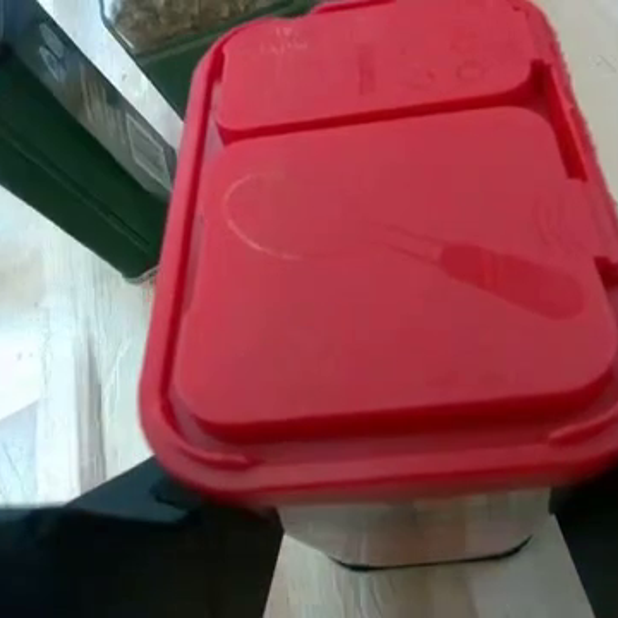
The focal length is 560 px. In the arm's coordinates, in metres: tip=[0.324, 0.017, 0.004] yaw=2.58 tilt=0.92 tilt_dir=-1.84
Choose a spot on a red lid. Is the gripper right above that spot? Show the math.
Red lid: pixel (404, 327)
Where the gripper would land: (420, 401)
Gap right in the image ≈ 0.013 m, ignoring height (the point only appears left of the landing spot because of the viewpoint)
Gap up in the image ≈ -0.012 m, ignoring height (the point only appears above the landing spot because of the viewpoint)
Image right, in the arm's axes = (cos(yaw), sin(yaw)) = (cos(2.58), sin(2.58)) = (-0.846, 0.533)
Image up, in the arm's axes = (-sin(yaw), cos(yaw)) = (-0.533, -0.846)
Move = gap right × image right + gap up × image up = 0.013 × (-0.846, 0.533) + (-0.012) × (-0.533, -0.846) = (-0.005, 0.017) m
Target = tip + move = (0.324, 0.017) + (-0.005, 0.017) = (0.319, 0.034) m
Length of the move = √((-0.005)² + 0.017²) = 0.018 m
Lined up (within 0.02 m)? 0.018 < 0.02, so yes
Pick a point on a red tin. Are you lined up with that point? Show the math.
Red tin: pixel (404, 258)
Where the gripper would land: (420, 401)
Gap right in the image ≈ 0.013 m, ignoring height (the point only appears left of the landing spot because of the viewpoint)
Gap up in the image ≈ -0.005 m, ignoring height (the point only appears above the landing spot because of the viewpoint)
Image right, in the arm's axes = (cos(yaw), sin(yaw)) = (cos(2.58), sin(2.58)) = (-0.846, 0.533)
Image up, in the arm's axes = (-sin(yaw), cos(yaw)) = (-0.533, -0.846)
Move = gap right × image right + gap up × image up = 0.013 × (-0.846, 0.533) + (-0.005) × (-0.533, -0.846) = (-0.008, 0.011) m
Target = tip + move = (0.324, 0.017) + (-0.008, 0.011) = (0.316, 0.028) m
Length of the move = √((-0.008)² + 0.011²) = 0.014 m
Lined up (within 0.02 m)? 0.014 < 0.02, so yes
